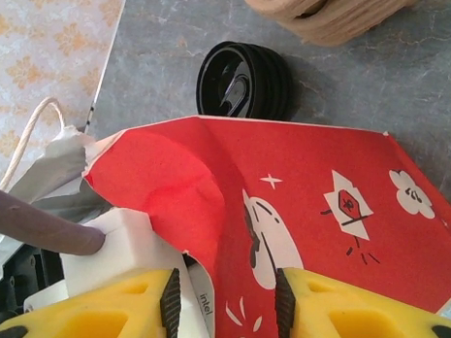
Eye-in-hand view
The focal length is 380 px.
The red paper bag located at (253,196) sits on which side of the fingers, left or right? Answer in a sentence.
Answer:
The red paper bag located at (253,196) is positioned to the gripper's right.
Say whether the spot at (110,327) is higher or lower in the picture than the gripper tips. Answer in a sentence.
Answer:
The spot at (110,327) is lower in the picture.
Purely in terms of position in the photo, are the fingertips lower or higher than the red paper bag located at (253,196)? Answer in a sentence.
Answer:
The fingertips are lower in the photo.
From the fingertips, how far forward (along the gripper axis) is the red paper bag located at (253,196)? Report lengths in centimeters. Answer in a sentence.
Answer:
Projected onto the approach axis, the distance from the fingertips to the red paper bag located at (253,196) comes to 5.2 centimetres.
